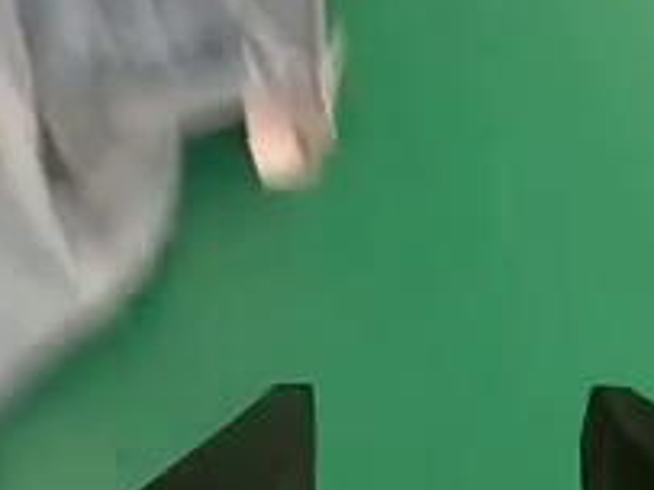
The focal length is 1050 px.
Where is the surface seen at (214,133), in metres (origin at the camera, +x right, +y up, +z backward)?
(-0.034, 0.034, -0.317)

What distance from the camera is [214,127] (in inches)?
12.47

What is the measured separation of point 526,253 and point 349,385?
70mm

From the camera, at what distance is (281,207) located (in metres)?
0.315

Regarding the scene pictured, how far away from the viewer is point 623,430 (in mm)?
95

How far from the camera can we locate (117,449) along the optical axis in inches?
11.56

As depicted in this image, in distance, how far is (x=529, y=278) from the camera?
32.3 centimetres

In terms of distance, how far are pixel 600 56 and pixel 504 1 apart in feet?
0.119

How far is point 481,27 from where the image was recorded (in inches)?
13.25

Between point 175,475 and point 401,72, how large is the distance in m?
0.259

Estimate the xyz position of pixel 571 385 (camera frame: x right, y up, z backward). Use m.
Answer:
(0.075, -0.043, -0.319)

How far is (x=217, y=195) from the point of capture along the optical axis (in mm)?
314

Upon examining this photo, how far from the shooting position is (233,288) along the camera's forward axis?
30.9 cm

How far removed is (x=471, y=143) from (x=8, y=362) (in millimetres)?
154

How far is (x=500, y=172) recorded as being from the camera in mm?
328

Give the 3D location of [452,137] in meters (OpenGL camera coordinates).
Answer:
(0.040, 0.034, -0.328)
